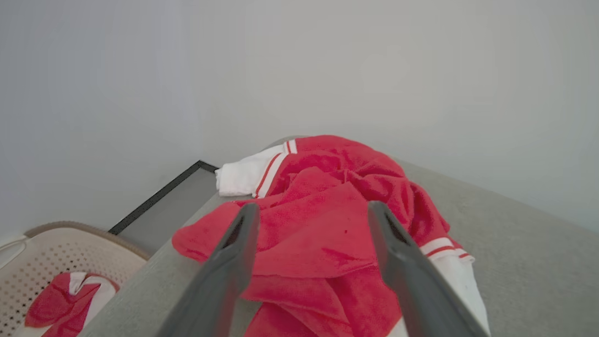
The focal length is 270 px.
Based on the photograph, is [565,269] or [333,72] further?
[333,72]

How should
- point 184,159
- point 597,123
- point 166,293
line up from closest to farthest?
1. point 166,293
2. point 597,123
3. point 184,159

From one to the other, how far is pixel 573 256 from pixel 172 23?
2.498ft

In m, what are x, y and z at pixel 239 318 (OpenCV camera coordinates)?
(-0.047, 0.118, 0.213)

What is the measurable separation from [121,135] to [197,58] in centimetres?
23.4

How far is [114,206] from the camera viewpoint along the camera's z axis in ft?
2.059

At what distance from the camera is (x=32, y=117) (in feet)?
1.368

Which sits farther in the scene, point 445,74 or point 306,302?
point 445,74

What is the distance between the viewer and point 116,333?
20.8 centimetres

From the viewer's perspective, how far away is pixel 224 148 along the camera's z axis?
2.453 feet

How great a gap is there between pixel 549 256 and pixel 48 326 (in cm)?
76.2

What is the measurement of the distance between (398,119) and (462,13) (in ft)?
0.614

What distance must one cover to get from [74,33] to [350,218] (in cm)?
51.1

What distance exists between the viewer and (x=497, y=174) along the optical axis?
1.537 ft

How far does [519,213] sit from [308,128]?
1.316 feet

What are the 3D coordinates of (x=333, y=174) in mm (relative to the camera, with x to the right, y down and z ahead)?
(38, 8, 300)

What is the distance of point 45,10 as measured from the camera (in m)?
0.380

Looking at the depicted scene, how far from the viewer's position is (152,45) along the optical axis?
1.806 ft

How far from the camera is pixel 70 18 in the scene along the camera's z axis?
41.2 centimetres

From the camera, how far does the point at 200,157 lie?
0.842 metres

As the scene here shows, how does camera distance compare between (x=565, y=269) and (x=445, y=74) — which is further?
(x=445, y=74)

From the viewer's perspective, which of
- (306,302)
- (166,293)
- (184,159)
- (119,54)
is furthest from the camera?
(184,159)

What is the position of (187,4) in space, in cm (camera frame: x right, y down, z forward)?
(-23.0, -33.7, 56.0)
